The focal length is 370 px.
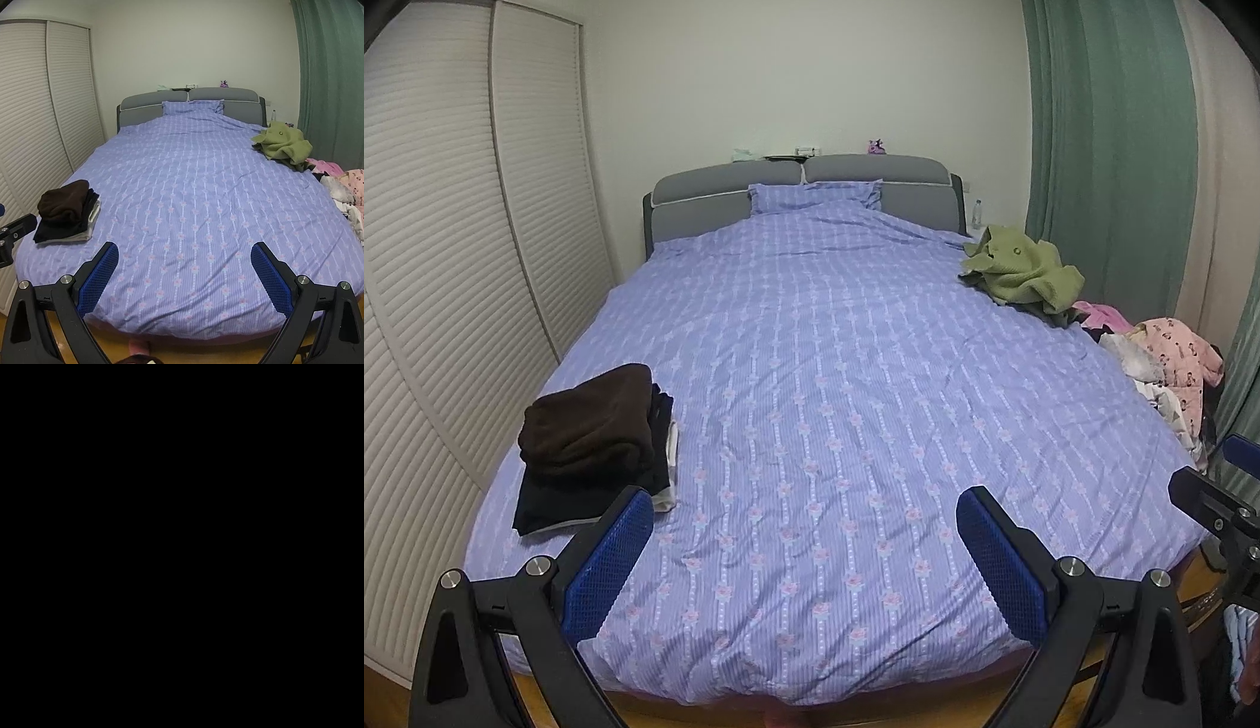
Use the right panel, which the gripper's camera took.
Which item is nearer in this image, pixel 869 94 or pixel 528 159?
pixel 528 159

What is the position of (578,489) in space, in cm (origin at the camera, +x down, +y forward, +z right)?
(20.0, 48.7, -38.3)

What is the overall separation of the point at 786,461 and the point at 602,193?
91.00 inches

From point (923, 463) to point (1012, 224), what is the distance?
230.2cm

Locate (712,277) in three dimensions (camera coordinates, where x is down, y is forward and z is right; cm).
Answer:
(-32.9, 132.5, -37.2)

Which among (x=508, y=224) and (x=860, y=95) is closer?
(x=508, y=224)

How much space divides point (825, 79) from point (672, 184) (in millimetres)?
1111

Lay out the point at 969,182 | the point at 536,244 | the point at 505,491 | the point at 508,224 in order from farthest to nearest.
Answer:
the point at 969,182
the point at 536,244
the point at 508,224
the point at 505,491

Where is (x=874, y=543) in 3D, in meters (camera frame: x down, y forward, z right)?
(0.261, 0.485, 0.092)

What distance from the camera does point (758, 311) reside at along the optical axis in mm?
1054

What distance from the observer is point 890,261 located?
1396 mm

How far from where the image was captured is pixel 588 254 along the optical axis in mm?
1900

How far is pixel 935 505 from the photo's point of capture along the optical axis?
525 mm

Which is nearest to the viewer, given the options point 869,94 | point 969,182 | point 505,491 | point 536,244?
point 505,491

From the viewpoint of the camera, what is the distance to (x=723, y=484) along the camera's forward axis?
22.89 inches

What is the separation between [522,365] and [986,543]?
1847 millimetres

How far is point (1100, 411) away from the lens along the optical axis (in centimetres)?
66.0

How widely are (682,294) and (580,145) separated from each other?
5.129 feet

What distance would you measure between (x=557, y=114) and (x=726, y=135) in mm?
1061

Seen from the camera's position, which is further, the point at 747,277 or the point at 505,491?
the point at 747,277

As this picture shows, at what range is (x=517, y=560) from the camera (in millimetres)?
421

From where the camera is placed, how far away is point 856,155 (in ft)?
6.173

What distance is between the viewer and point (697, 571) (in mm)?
458
